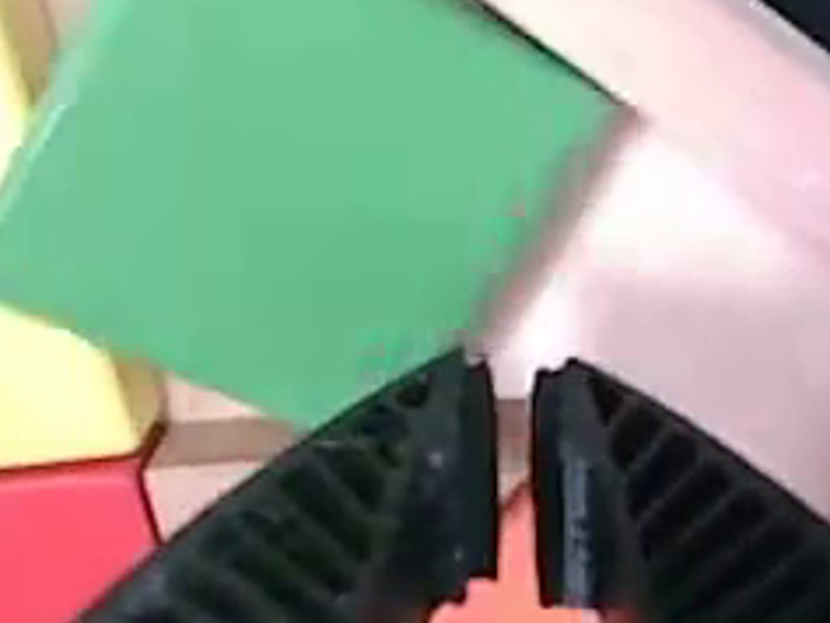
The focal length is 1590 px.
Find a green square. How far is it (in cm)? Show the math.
Pixel: (292, 162)
Opposite edges: (57, 64), (498, 279)
Span in pixels = √((498 − 57)² + (279 − 64)²) = 491 px
Real span ≈ 3.8 cm
Distance = focal length × real span / span in pixels = 1590 × 3.8 / 491 = 12.3 cm
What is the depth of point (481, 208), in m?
0.13
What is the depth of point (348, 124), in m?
0.12
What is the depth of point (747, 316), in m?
0.14
